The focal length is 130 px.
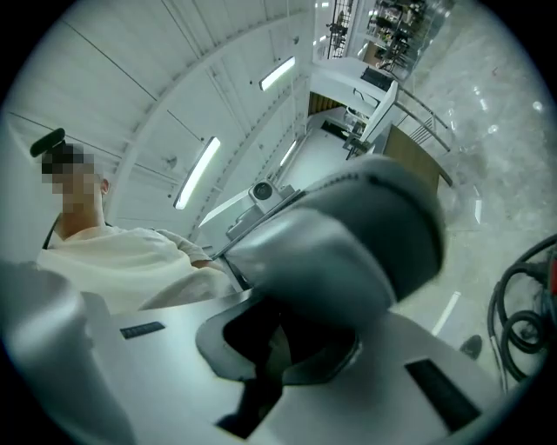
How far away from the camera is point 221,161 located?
2.472 m

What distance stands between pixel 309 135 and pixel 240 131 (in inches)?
161.12

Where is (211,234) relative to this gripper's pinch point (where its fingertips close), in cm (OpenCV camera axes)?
(-6.2, -4.1, 2.0)

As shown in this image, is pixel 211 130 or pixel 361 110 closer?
pixel 211 130

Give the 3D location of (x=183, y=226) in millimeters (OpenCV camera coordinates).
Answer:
(-2044, 87, 2457)

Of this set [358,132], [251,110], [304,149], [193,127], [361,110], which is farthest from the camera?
[304,149]

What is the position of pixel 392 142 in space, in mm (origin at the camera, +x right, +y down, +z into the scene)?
(749, -534, 634)

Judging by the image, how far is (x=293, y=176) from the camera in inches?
207.13

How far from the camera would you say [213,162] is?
229.0 cm

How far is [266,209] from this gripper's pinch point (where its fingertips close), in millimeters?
68

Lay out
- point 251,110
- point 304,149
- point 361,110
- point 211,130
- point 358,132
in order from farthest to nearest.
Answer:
point 304,149 > point 358,132 > point 361,110 > point 251,110 > point 211,130

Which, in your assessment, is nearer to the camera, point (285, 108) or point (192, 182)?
point (192, 182)

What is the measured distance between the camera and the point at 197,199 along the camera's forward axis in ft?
8.019

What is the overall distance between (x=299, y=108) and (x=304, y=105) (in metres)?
0.277

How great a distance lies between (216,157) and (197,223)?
60.79 inches

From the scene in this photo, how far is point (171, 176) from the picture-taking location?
161.2 centimetres

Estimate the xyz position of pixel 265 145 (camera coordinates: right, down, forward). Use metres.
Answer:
(-0.417, -2.280, 3.577)

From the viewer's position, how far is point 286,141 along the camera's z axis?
14.033ft

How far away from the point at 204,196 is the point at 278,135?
3.083 meters

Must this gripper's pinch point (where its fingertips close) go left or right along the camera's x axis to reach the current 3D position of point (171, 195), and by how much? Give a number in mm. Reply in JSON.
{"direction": "left", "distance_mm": 1769}

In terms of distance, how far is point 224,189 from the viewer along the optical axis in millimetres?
2744

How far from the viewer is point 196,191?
90.78 inches

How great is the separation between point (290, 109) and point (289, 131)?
88.0cm

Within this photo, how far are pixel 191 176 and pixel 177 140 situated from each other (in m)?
0.571

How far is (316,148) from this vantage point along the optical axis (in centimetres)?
521.1

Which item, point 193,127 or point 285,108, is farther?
point 285,108
